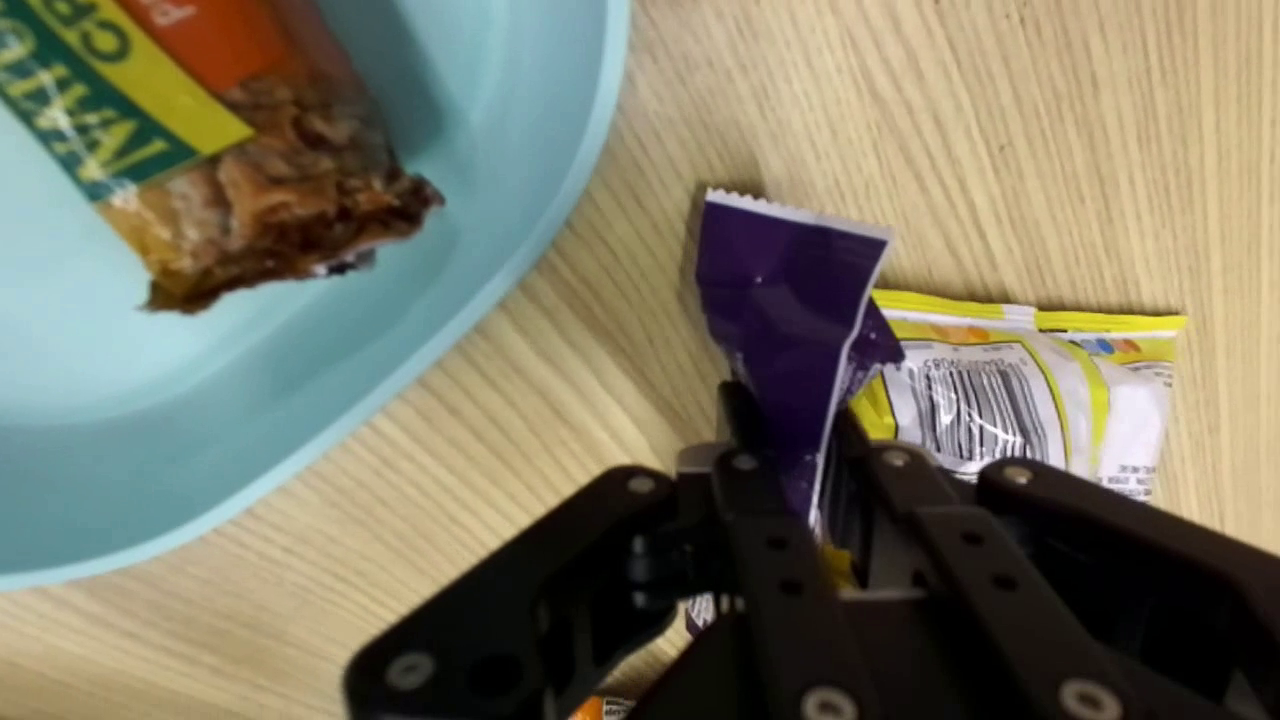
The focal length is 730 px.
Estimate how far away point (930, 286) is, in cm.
19.3
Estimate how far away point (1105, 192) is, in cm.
19.2
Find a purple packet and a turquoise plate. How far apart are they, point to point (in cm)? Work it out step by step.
Purple packet: at (802, 303), depth ≈ 13.9 cm
Turquoise plate: at (171, 411), depth ≈ 15.1 cm
Gap in the image plane ≈ 13.0 cm
Depth gap = 15.1 - 13.9 = 1.2 cm
Total distance = √(gap in the image plane² + depth gap²) = √(13.0² + 1.2²) = 13.1 cm
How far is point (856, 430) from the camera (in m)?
0.140
